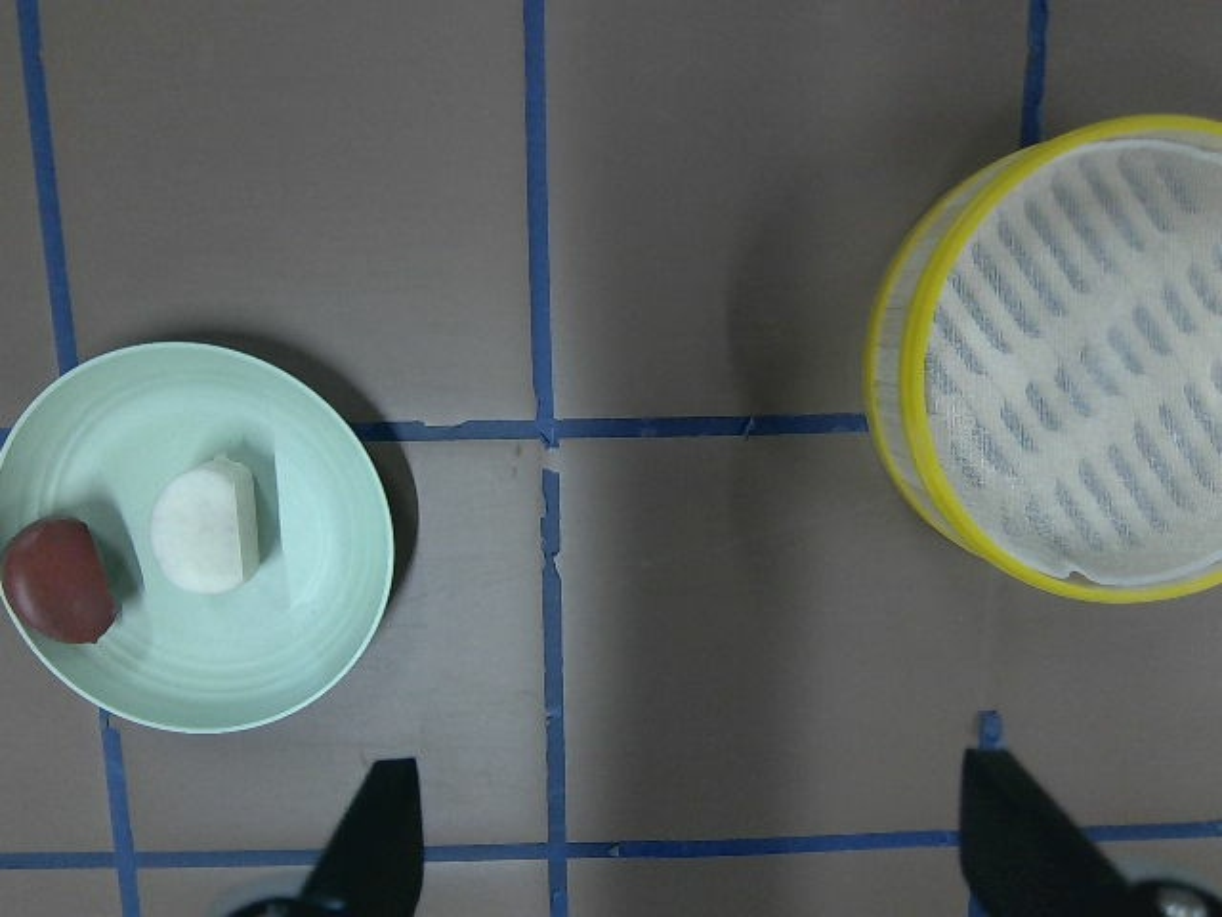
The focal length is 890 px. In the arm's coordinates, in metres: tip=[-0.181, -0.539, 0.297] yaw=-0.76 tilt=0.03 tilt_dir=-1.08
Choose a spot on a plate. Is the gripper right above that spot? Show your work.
Plate: pixel (235, 660)
Where the gripper would land: (626, 498)
Error right in the picture ≈ -0.209 m
Error up in the picture ≈ -0.082 m
Picture right, in the arm's axes = (cos(yaw), sin(yaw)) = (cos(-0.76), sin(-0.76)) = (0.725, -0.689)
Picture up, in the arm's axes = (-sin(yaw), cos(yaw)) = (0.689, 0.725)
Move = error right × picture right + error up × picture up = -0.209 × (0.725, -0.689) + (-0.082) × (0.689, 0.725) = (-0.208, 0.085) m
Goal = tip + move = (-0.181, -0.539) + (-0.208, 0.085) = (-0.389, -0.454) m
Distance to move = √((-0.208)² + 0.085²) = 0.225 m
Lined up (within 0.02 m)? 0.225 ≥ 0.02, so no
